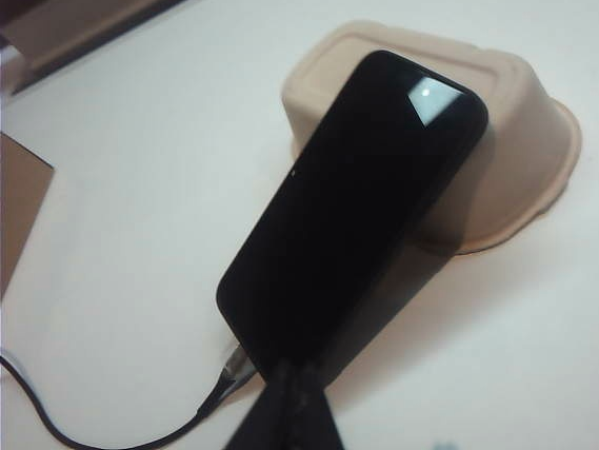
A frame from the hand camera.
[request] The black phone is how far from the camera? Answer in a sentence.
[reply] The black phone sits about 219 mm away.
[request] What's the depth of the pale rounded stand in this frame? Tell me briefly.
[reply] Somewhere near 226 mm.
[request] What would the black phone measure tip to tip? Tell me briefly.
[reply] Roughly 162 mm.
